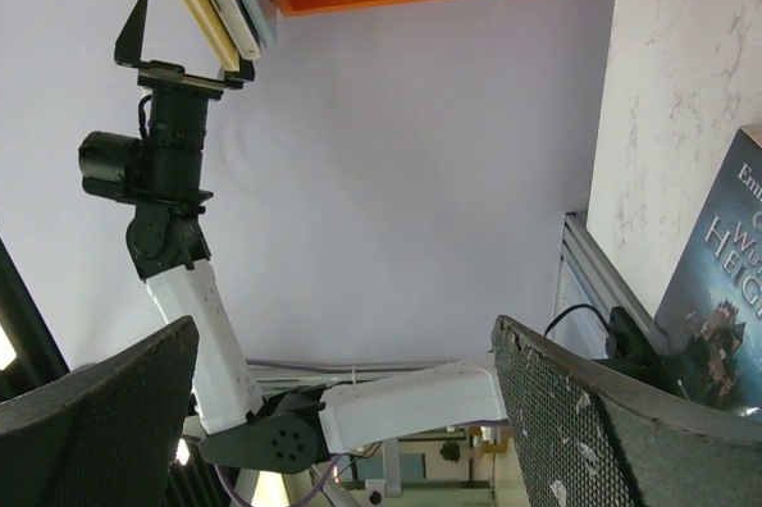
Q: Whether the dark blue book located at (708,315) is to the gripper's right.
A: yes
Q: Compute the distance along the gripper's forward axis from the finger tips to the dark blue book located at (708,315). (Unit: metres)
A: 0.121 metres
